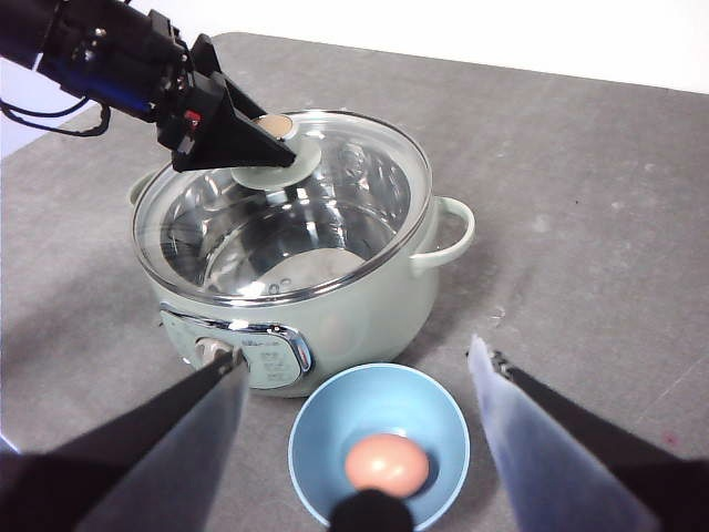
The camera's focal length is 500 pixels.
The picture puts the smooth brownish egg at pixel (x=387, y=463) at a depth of 0.342 metres.
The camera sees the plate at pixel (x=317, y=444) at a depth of 0.359 metres.
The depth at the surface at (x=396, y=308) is 0.372 metres.
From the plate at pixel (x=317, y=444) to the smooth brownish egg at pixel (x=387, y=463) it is 0.052 metres.
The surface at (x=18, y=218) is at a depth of 0.648 metres.
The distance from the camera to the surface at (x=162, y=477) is 0.085 metres.
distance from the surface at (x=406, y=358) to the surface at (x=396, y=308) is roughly 0.086 metres
